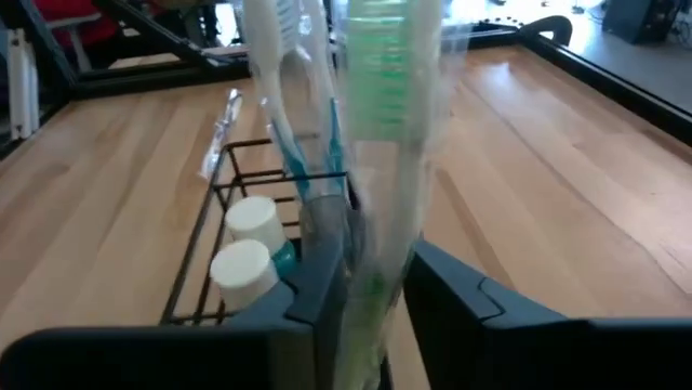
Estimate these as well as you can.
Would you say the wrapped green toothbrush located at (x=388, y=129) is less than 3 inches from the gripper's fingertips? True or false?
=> True
